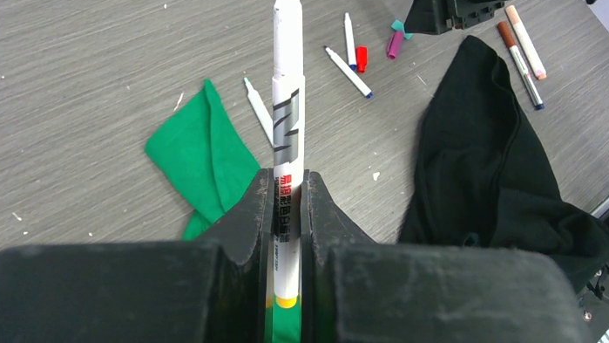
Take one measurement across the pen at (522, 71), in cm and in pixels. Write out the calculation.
True span ≈ 14.1 cm
Endpoints: (500, 22), (540, 109)
Apparent span = √((540 - 500)² + (109 - 22)²) = 96 px
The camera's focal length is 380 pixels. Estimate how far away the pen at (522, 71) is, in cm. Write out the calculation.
Depth = focal length · true span / apparent span = 380 · 14.1 / 96 = 55.8 cm
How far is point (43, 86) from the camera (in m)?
0.386
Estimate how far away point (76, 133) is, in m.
0.380
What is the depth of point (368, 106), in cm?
46.8
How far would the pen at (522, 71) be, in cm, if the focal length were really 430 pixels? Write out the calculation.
Depth = focal length · true span / apparent span = 430 · 14.1 / 96 = 63.2 cm
